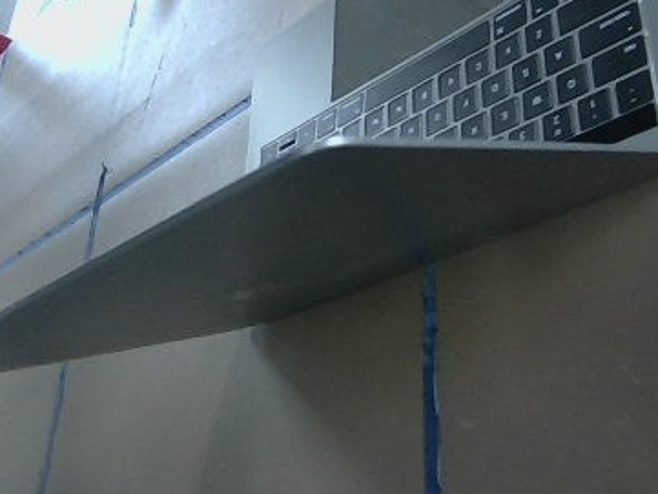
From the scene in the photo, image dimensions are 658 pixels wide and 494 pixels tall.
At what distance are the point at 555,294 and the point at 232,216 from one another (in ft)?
0.63

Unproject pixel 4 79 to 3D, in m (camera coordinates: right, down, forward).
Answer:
(-0.453, -0.235, 1.182)

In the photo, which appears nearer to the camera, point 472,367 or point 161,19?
point 472,367

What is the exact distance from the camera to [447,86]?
441mm

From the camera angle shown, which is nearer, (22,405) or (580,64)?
(580,64)

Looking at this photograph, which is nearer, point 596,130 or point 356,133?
point 596,130

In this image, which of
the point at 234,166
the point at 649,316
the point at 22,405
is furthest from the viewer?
the point at 22,405

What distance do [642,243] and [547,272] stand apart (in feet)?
0.15

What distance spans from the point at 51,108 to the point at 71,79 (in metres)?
0.05

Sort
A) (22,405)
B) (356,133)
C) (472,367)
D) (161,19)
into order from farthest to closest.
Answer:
(161,19)
(22,405)
(356,133)
(472,367)

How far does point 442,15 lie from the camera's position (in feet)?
1.52

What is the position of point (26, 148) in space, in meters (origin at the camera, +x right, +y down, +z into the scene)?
(-0.352, -0.115, 0.991)

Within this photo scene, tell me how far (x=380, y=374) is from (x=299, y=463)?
69 millimetres

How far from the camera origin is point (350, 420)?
1.412 feet

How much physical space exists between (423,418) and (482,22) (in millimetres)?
205

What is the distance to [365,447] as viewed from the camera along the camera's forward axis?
1.367 feet

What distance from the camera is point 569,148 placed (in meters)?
0.24

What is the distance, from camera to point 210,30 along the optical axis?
28.04 inches

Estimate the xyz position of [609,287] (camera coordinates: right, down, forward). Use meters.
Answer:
(0.113, 0.016, 0.338)

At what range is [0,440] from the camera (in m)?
0.76

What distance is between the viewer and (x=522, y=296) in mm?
370

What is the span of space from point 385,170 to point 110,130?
653 mm

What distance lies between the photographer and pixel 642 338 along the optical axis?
12.62 inches
